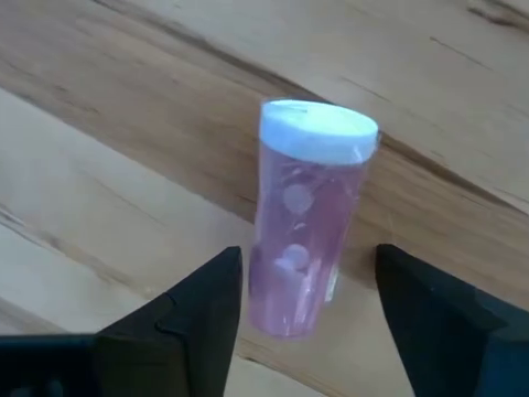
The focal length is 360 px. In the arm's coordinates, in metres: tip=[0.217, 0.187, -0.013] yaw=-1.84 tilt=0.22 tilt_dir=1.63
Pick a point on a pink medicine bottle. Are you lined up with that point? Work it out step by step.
Pink medicine bottle: pixel (304, 221)
Spot straight below the gripper: (315, 259)
Offset right in the image ≈ -0.002 m
Offset up in the image ≈ 0.018 m
Image right, in the arm's axes = (cos(yaw), sin(yaw)) = (cos(-1.84), sin(-1.84)) = (-0.266, -0.964)
Image up, in the arm's axes = (-sin(yaw), cos(yaw)) = (0.964, -0.266)
Move = offset right × image right + offset up × image up = -0.002 × (-0.266, -0.964) + 0.018 × (0.964, -0.266) = (0.018, -0.003) m
Goal = tip + move = (0.217, 0.187) + (0.018, -0.003) = (0.235, 0.184) m
Length of the move = √(0.018² + (-0.003)²) = 0.018 m
Lined up (within 0.02 m)? 0.018 < 0.02, so yes
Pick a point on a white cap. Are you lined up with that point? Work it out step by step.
White cap: pixel (316, 126)
Spot straight below the gripper: (315, 259)
Offset right in the image ≈ 0.000 m
Offset up in the image ≈ 0.042 m
Image right, in the arm's axes = (cos(yaw), sin(yaw)) = (cos(-1.84), sin(-1.84)) = (-0.266, -0.964)
Image up, in the arm's axes = (-sin(yaw), cos(yaw)) = (0.964, -0.266)
Move = offset right × image right + offset up × image up = 0.000 × (-0.266, -0.964) + 0.042 × (0.964, -0.266) = (0.040, -0.011) m
Goal = tip + move = (0.217, 0.187) + (0.040, -0.011) = (0.257, 0.176) m
Length of the move = √(0.040² + (-0.011)²) = 0.041 m
Lined up (within 0.02 m)? 0.041 ≥ 0.02, so no
